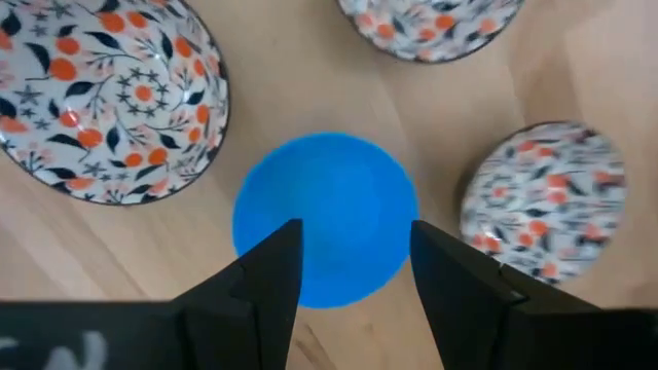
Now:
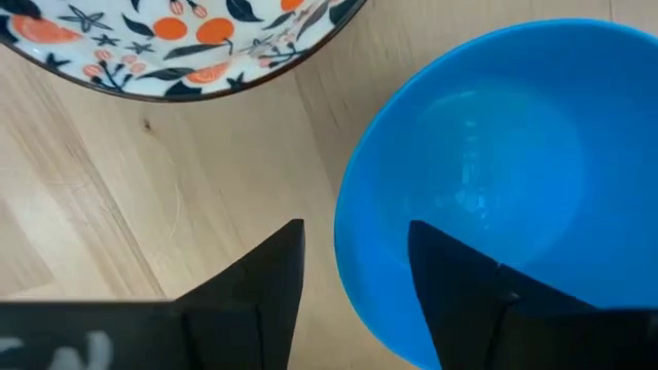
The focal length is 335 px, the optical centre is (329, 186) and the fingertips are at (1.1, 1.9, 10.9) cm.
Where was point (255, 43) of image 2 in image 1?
[179, 163]
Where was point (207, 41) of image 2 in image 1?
[154, 163]
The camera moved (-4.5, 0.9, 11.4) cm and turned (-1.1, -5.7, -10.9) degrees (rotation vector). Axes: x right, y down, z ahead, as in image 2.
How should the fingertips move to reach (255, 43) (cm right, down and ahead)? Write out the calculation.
Same point in image 1: (179, 163)
Lens distortion: small
Corrected for the turn = (179, 163) rotated by (1.1, 5.7, 10.9) degrees = (224, 134)
Disparity in y = 134 - 43 = 91 px
Pixels from centre = 134 - 186 = -52 px
Depth = (focal length · move down - pixels from centre · move ahead) / disparity = (335 · 0.9 - (-52) · 11.4) / 91 = (301.5 - (-592.8)) / 91 = 894.3 / 91 = 9.8 cm
Right of the camera = (x - centre x) · depth / focal length = (255 - 329) · 9.8 / 335 = -2.2 cm
Down from the camera = (y - centre y) · depth / focal length = (43 - 186) · 9.8 / 335 = -4.2 cm
Offset = (right, down, depth) - fingertips = (-2.2, -4.2, 9.8) - (1.1, 1.9, 10.9) = (-3.3, -6.1, -1.1) cm
If I closed now, would that point be between the fingertips? no
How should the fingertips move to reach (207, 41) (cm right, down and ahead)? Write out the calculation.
Same point in image 1: (154, 163)
Lens distortion: small
Corrected for the turn = (154, 163) rotated by (1.1, 5.7, 10.9) degrees = (202, 129)
Disparity in y = 129 - 41 = 88 px
Pixels from centre = 129 - 186 = -57 px
Depth = (focal length · move down - pixels from centre · move ahead) / disparity = (335 · 0.9 - (-57) · 11.4) / 88 = (301.5 - (-649.8)) / 88 = 951.3 / 88 = 10.8 cm
Right of the camera = (x - centre x) · depth / focal length = (207 - 329) · 10.8 / 335 = -3.9 cm
Down from the camera = (y - centre y) · depth / focal length = (41 - 186) · 10.8 / 335 = -4.7 cm
Offset = (right, down, depth) - fingertips = (-3.9, -4.7, 10.8) - (1.1, 1.9, 10.9) = (-5.0, -6.6, -0.1) cm
If I closed now, would that point be between the fingertips? no
